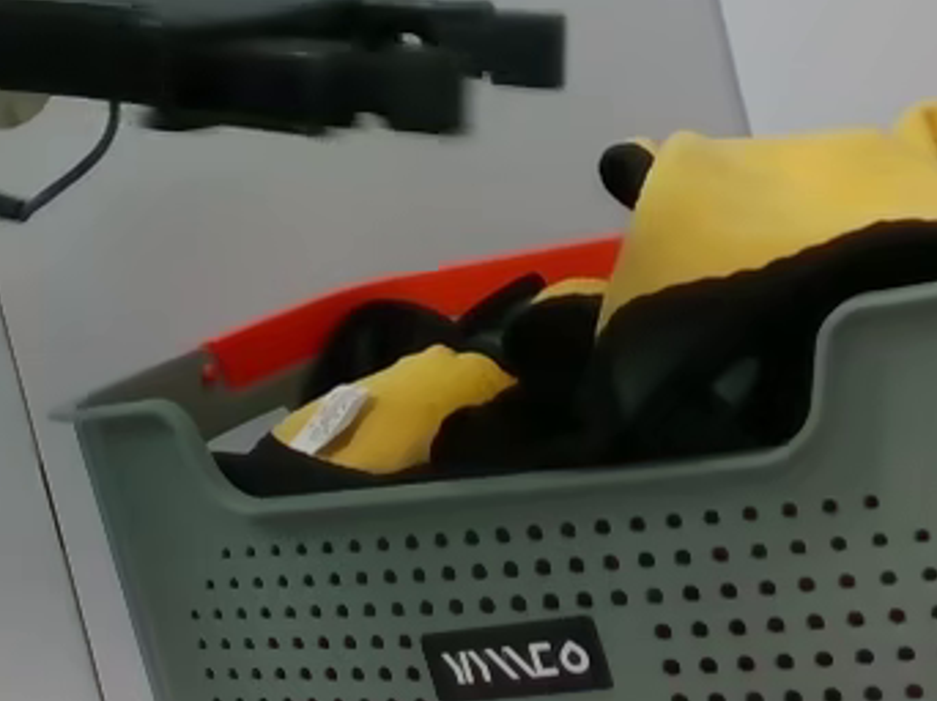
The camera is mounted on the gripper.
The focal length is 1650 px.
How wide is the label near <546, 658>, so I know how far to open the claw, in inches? 0.9
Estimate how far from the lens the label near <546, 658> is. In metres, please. 0.480
